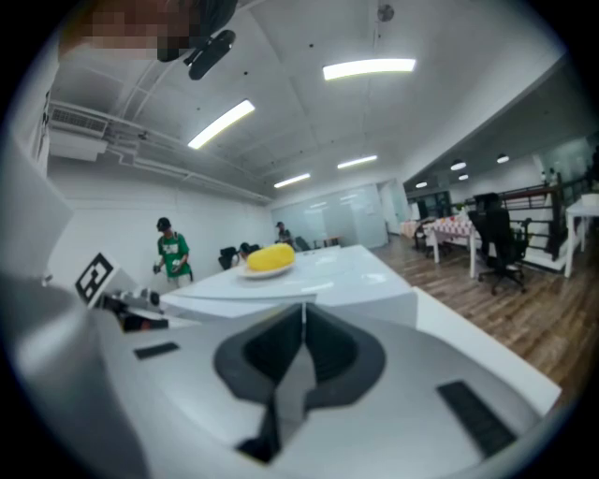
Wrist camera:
Query: Please compute the straight-line distance between point x=255, y=126 and point x=304, y=284. Give it in m. Roughly is fine.
Result: 3.8
Query: Please report the distance between the lens and point x=299, y=167. Give it in m. Roughly is fine.
Result: 5.1
Query: I want to know how far point x=241, y=282 is from the camera. Give it in m. Roughly is fine.
Result: 0.3
Query: Looking at this photo, what's the depth of point x=255, y=126 in m? Roughly is fine.
Result: 2.8
Query: Could you check if point x=387, y=233 is closer to the camera than 2.4 m? Write 1 for yes and 0 for no.
Result: 0
Query: What's the depth to point x=304, y=284 in m? Roughly is fine.
Result: 0.2
Query: For point x=208, y=147 and point x=313, y=165, which is farther from the camera?
Result: point x=313, y=165
Query: How far apart, point to point, are point x=241, y=282 and point x=208, y=147 in m? Roughly is fine.
Result: 4.1
